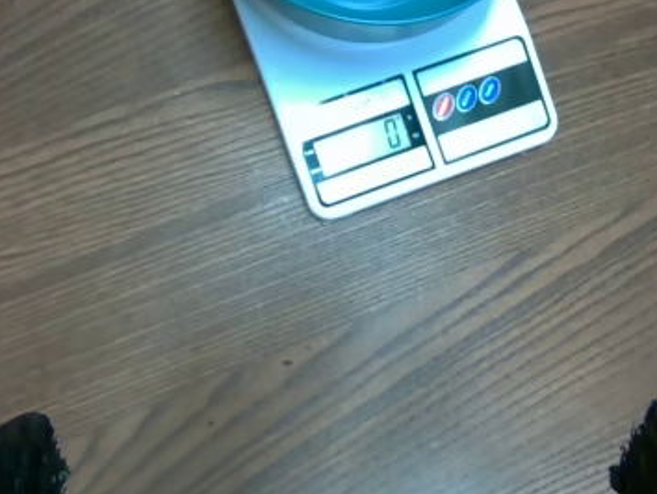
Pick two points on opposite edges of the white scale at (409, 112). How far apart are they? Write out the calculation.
True span ≈ 15.1 cm
Edge pixels: (268, 92), (516, 3)
Span in pixels = √((516 - 268)² + (92 - 3)²) = 263 px
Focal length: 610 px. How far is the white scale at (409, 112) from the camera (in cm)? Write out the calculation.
Depth = focal length × true span / span in pixels = 610 × 15.1 / 263 = 35.0 cm
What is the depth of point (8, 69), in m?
0.341
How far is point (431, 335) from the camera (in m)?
0.346
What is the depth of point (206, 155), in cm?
34.5
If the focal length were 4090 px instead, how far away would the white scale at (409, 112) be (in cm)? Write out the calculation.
Depth = focal length × true span / span in pixels = 4090 × 15.1 / 263 = 234.8 cm
